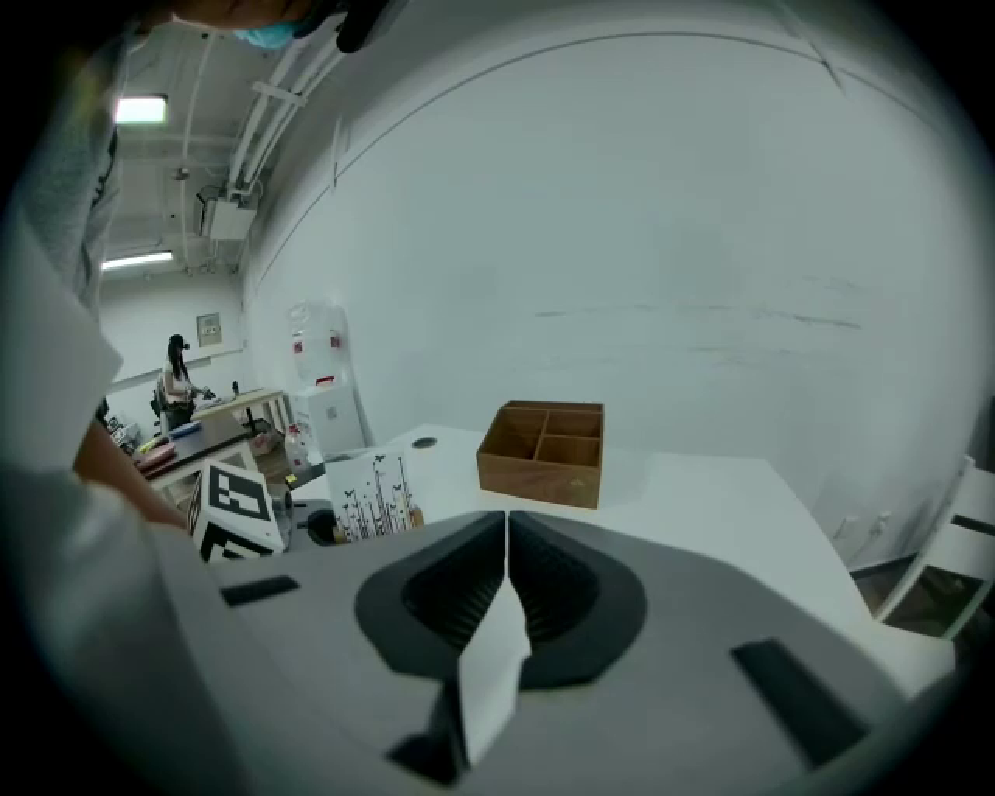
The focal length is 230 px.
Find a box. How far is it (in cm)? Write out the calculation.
Location: (540, 448)
Edges: (479, 448), (600, 456)
Apparent size = sqrt((600 - 479)**2 + (456 - 448)**2) = 121 px
Actual size ~ 19.6 cm
Distance from the camera = focal length * actual size / apparent size = 230 * 19.6 / 121 = 37.3 cm
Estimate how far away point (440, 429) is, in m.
0.669
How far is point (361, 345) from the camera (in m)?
1.095
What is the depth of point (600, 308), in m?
0.579
